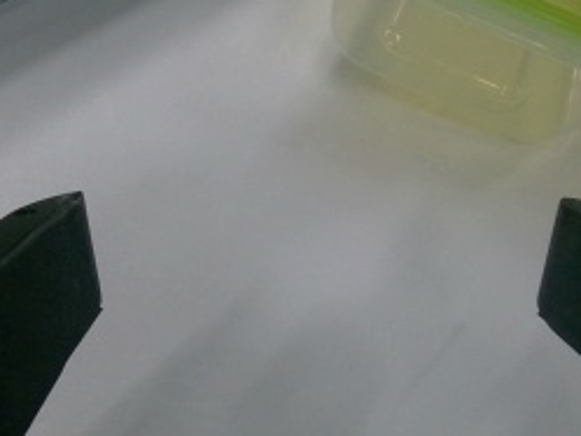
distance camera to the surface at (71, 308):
8.6 cm.
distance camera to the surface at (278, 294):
13.9 cm.
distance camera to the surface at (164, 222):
15.0 cm.
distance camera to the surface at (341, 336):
13.3 cm.
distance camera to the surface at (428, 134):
17.1 cm.
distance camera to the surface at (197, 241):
14.7 cm.
